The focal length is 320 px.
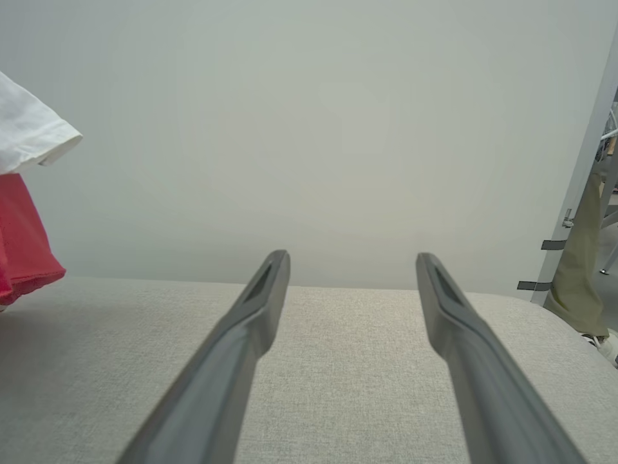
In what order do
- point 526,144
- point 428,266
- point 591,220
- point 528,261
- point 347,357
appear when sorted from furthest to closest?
point 591,220, point 528,261, point 526,144, point 347,357, point 428,266

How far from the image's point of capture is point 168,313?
1.288 ft

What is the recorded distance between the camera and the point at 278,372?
0.989 ft

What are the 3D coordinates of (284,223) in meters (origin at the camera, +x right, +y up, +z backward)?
(-0.048, 0.017, -0.637)

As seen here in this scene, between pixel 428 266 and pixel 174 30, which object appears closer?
pixel 428 266

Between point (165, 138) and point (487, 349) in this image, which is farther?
point (165, 138)

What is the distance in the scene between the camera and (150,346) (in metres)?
0.336

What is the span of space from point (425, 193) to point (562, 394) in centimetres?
37.0

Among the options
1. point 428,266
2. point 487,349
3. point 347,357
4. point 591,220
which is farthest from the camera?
point 591,220

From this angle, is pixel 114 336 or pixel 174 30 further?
pixel 174 30

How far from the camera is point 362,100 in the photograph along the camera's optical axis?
52.2cm

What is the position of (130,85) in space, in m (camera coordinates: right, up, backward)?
(-0.316, 0.260, -0.583)

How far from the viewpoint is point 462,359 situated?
0.069m

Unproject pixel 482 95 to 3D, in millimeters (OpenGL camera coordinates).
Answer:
(284, 224, -487)

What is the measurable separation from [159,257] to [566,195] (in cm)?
82.6

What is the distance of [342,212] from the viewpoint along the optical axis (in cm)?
60.7

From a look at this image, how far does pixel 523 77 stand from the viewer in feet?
1.531

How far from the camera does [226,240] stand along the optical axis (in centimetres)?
67.6

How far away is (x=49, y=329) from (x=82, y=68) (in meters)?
0.471

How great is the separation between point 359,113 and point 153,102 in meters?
0.369

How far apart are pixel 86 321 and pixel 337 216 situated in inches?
16.04

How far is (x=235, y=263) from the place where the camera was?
0.694m

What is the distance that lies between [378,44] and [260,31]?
0.190 m
